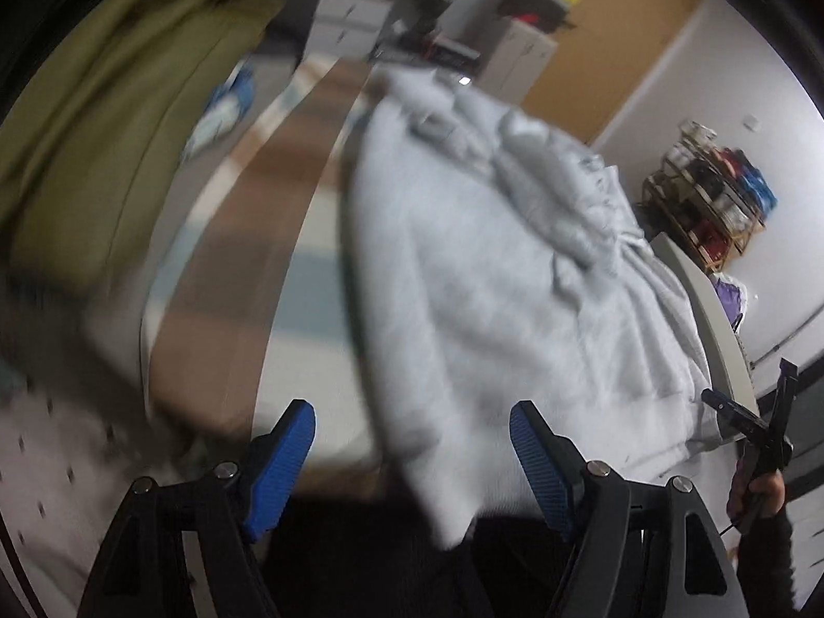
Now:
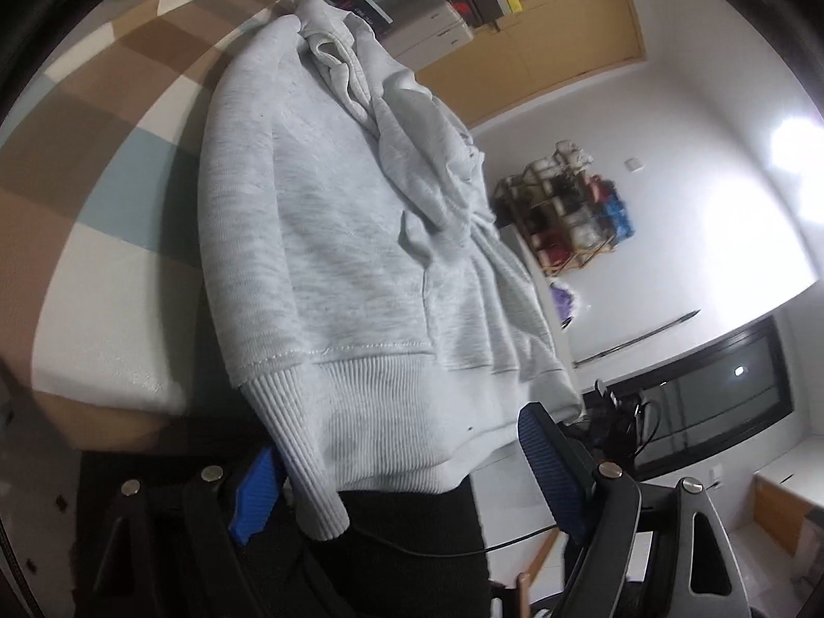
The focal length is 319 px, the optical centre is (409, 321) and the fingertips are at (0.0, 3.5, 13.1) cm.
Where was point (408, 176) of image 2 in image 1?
[549, 221]
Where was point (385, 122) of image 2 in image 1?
[511, 175]
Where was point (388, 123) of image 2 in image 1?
[514, 175]
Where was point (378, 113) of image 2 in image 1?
[502, 168]
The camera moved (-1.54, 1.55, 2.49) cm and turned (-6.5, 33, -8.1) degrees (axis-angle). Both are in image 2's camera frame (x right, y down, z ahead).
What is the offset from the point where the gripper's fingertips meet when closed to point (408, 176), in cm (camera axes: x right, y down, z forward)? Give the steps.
Same point in image 1: (549, 221)
Lens distortion: too large to triangulate
Depth ≈ 26.1 cm
Right of the camera ≈ -0.1 cm
Down from the camera ≈ -12.8 cm
From the fingertips = (right, down, depth) - fingertips = (-0.1, -12.8, 26.1) - (0.0, 3.5, 13.1) = (-0.1, -16.3, 13.0) cm
Between the fingers? no
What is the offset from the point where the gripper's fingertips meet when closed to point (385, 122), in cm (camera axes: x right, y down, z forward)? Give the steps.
Same point in image 1: (511, 175)
Lens distortion: too large to triangulate
Depth ≈ 25.8 cm
Right of the camera ≈ -2.3 cm
Down from the camera ≈ -18.8 cm
From the fingertips = (right, down, depth) - fingertips = (-2.3, -18.8, 25.8) - (0.0, 3.5, 13.1) = (-2.3, -22.3, 12.7) cm
Between the fingers? no
